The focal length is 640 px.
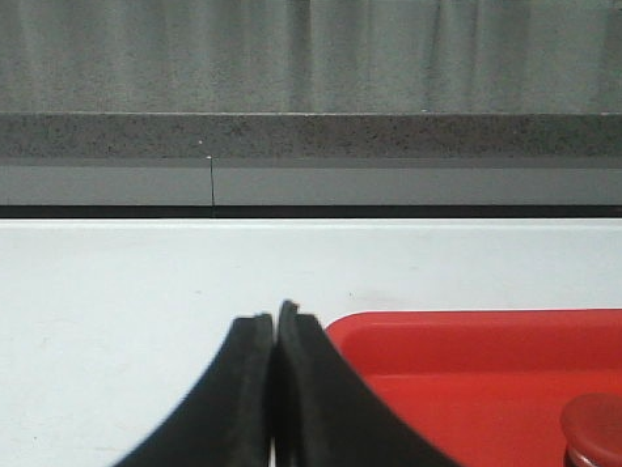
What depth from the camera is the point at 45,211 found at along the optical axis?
22.00 inches

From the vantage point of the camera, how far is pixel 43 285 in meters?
0.459

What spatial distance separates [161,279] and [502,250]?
0.269 metres

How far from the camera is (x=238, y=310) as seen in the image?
1.449ft

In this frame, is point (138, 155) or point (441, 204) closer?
point (138, 155)

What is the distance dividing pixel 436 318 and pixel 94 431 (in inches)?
7.93

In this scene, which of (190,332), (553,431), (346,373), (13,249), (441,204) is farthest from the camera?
(441,204)

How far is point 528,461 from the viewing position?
33.3 centimetres

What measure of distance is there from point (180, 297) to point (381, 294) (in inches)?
5.65

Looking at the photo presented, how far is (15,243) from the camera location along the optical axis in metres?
0.511

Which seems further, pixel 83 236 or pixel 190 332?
pixel 83 236

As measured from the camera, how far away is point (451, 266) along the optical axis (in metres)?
0.501

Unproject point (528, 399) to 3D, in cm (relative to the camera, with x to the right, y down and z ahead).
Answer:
(12.1, 9.2, 37.2)

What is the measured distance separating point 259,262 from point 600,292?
247 millimetres

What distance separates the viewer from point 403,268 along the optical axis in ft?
1.626

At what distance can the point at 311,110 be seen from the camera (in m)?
0.526

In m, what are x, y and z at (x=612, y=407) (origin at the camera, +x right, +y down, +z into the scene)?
(0.115, 0.067, 0.259)

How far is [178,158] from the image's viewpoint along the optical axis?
20.95 inches

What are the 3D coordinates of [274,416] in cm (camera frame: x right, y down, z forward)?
(-0.6, 3.0, 10.8)

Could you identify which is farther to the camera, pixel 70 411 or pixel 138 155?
pixel 138 155

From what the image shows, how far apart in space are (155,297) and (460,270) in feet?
0.748

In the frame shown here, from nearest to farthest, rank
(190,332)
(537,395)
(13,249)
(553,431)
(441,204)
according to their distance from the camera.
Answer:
(553,431)
(537,395)
(190,332)
(13,249)
(441,204)

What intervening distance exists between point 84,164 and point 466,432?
1.202 feet
